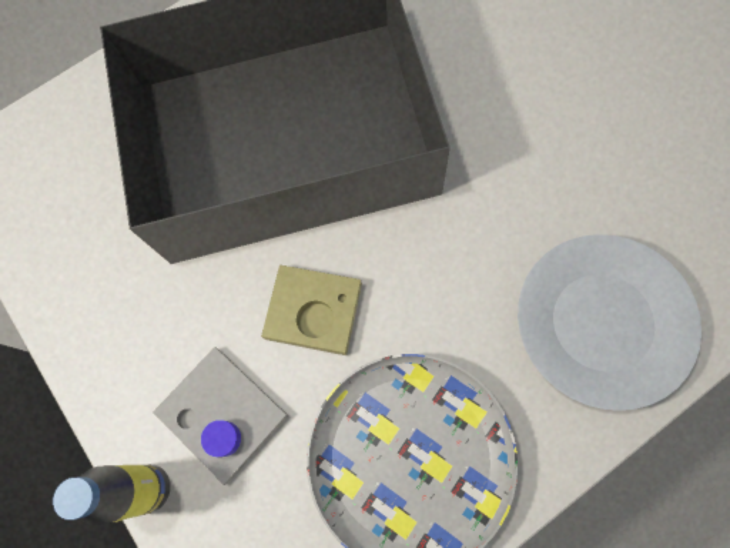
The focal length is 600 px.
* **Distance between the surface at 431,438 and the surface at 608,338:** 0.21 meters
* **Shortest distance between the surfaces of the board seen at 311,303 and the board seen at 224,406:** 0.04 meters
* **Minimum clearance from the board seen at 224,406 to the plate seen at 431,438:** 0.03 meters
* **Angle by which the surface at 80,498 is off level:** 0°
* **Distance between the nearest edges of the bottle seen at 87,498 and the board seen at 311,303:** 0.16 meters
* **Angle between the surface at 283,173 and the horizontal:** 0°
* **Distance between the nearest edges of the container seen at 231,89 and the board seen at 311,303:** 0.04 meters
